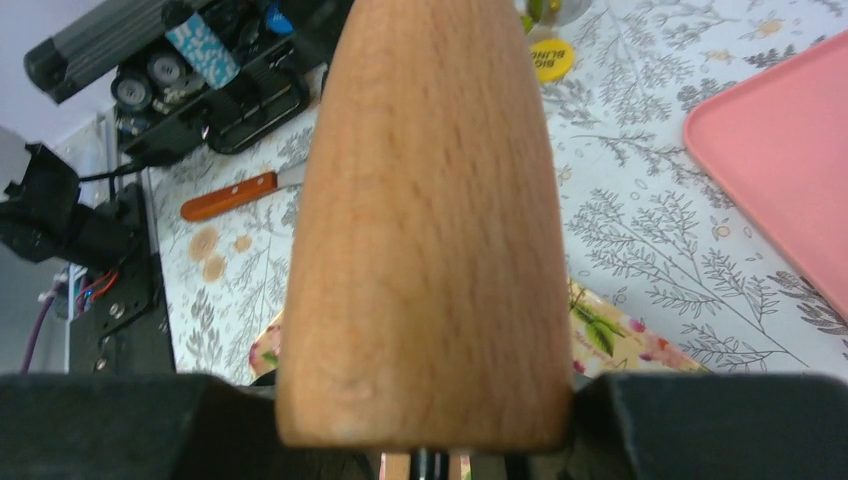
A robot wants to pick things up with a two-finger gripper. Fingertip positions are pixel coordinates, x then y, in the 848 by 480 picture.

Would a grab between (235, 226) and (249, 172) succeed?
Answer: Yes

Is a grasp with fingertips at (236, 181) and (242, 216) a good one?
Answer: Yes

